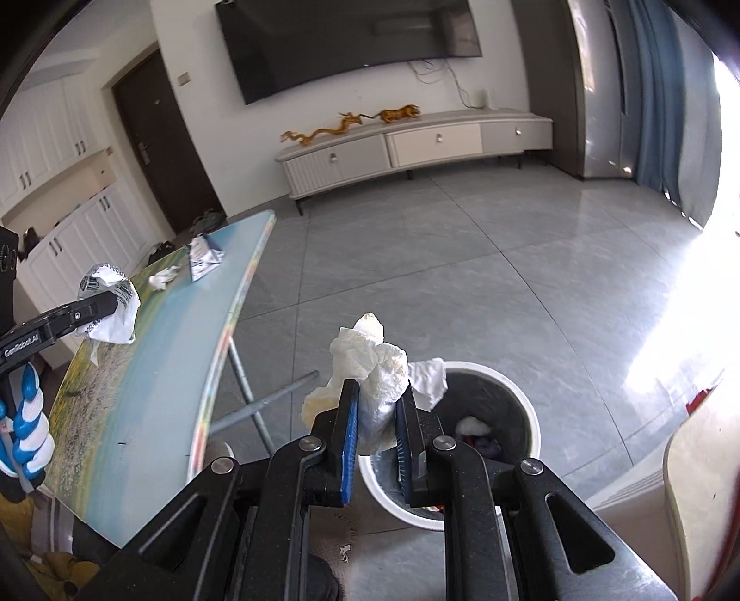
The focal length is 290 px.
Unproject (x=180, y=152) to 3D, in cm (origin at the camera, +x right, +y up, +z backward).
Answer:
(-181.7, 150.2, -185.6)

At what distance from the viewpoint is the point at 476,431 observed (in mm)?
447

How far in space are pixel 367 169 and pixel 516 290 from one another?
1148 mm

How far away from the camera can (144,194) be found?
6.314ft

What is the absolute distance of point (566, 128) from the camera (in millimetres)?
1233

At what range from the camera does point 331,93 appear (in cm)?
135.8

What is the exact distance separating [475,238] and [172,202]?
9.193 ft

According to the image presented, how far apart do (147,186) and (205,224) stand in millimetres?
988

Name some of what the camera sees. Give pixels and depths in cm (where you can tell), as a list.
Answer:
- crumpled white tissue (374, 364)
- TV cabinet (416, 148): 145.6 cm

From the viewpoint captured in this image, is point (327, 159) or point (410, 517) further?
point (327, 159)

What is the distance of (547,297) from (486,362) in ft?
1.06

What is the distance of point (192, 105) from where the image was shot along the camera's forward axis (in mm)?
1217

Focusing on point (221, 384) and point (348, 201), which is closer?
point (221, 384)

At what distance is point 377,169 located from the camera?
5.013ft

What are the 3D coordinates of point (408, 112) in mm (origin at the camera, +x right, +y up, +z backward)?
(194, 1234, -1413)

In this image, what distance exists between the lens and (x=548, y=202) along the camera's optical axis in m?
1.20

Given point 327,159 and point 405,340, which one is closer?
point 405,340

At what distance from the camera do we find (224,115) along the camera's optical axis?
4.358 feet
